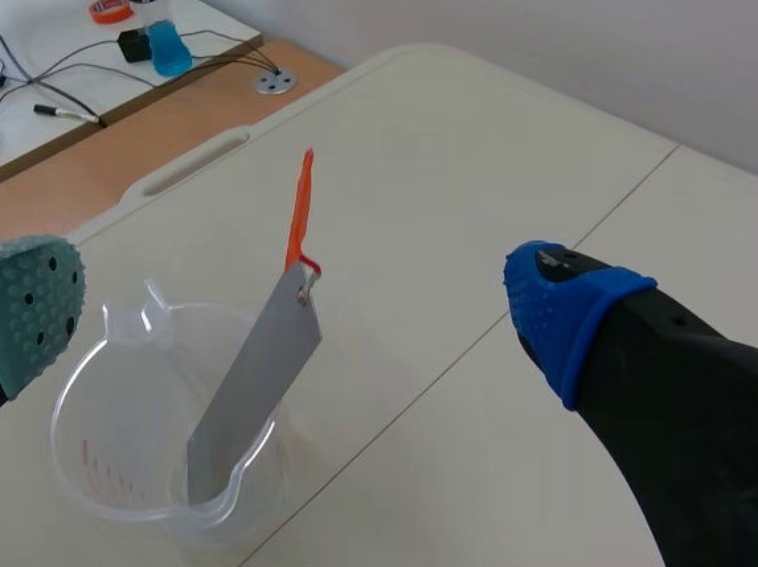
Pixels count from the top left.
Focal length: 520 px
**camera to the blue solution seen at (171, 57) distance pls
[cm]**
About 90.8 centimeters.

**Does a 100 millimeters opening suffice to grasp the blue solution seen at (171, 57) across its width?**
Yep.

